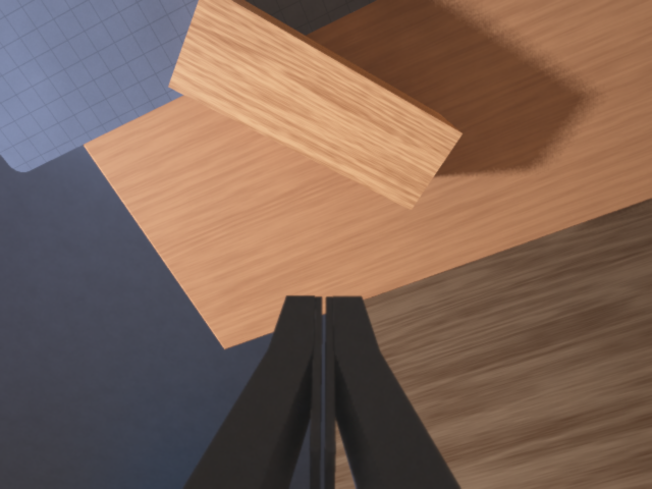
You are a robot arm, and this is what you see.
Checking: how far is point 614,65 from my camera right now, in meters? 0.284 m.
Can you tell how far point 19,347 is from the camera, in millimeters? Point 19,347 sits about 1483 mm away.
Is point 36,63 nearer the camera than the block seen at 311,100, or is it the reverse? It's the block seen at 311,100.
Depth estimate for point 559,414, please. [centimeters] The depth is 51.3 cm.
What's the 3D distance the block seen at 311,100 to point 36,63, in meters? The distance is about 0.179 m.
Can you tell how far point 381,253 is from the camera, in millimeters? It's about 345 mm away.
